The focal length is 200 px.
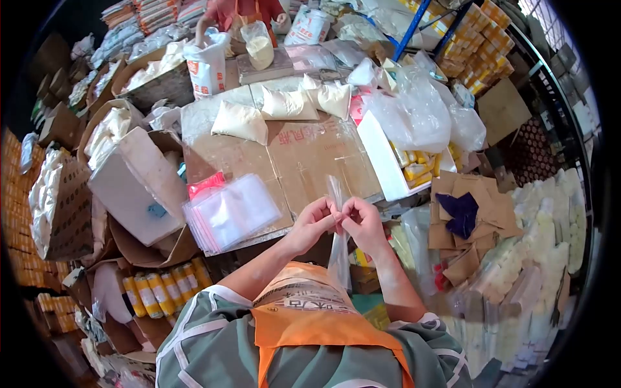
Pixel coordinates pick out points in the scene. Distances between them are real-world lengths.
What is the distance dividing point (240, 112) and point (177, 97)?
2.986 feet

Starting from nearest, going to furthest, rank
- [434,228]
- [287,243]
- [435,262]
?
[287,243] → [434,228] → [435,262]

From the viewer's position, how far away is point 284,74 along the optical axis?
106.9cm

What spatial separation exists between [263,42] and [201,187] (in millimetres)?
819

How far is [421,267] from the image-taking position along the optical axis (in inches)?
34.31

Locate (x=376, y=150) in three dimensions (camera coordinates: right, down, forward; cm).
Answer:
(34.9, -15.5, 90.7)

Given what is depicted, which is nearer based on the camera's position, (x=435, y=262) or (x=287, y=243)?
(x=287, y=243)

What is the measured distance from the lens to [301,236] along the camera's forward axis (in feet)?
1.140

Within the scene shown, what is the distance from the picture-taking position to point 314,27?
56.79 inches

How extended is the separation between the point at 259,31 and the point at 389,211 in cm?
127.1

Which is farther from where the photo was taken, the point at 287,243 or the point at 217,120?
the point at 217,120

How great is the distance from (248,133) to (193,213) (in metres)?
0.469

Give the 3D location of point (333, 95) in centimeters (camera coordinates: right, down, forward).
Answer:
(16.9, -48.9, 102.4)

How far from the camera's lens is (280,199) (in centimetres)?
91.5

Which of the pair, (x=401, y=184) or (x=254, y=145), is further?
(x=254, y=145)

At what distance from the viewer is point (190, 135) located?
94.9 cm

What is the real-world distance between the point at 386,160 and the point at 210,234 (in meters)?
0.874

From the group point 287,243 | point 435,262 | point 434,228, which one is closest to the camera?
point 287,243

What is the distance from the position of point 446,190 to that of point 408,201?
0.290 metres

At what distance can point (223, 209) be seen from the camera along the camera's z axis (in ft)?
2.799

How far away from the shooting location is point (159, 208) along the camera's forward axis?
0.997m

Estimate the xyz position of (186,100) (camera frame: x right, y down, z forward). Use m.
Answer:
(-1.047, -0.736, 1.434)

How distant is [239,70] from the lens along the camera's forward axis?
1.024m
